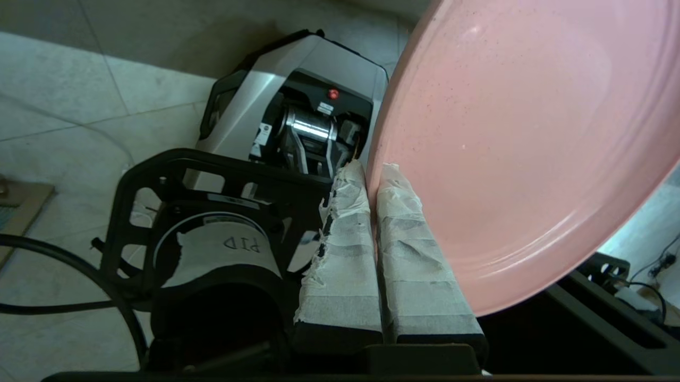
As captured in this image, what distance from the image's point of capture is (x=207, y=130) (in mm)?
951

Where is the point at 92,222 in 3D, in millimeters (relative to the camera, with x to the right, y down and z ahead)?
(-819, 85, 1141)

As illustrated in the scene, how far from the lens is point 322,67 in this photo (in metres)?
0.868

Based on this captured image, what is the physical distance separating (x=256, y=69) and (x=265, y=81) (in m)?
0.038

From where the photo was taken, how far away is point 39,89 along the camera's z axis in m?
0.919

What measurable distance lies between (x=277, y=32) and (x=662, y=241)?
2863 millimetres

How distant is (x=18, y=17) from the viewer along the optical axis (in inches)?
32.97

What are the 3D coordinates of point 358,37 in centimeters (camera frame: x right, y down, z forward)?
(6.1, -52.3, 113.6)

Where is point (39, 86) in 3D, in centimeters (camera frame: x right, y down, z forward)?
(-80.0, -29.4, 91.6)

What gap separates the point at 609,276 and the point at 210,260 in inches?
25.94

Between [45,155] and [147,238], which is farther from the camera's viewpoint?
[45,155]

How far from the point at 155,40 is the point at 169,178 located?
2.950 feet

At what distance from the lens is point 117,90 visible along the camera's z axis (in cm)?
97.8

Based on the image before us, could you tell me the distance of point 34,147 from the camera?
98.3 cm

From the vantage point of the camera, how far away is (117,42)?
924 millimetres

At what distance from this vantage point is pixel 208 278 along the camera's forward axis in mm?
201

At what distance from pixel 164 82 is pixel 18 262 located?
766 millimetres

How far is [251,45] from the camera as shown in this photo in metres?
1.038

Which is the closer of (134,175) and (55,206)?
(134,175)

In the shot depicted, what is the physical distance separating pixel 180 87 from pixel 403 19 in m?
0.747
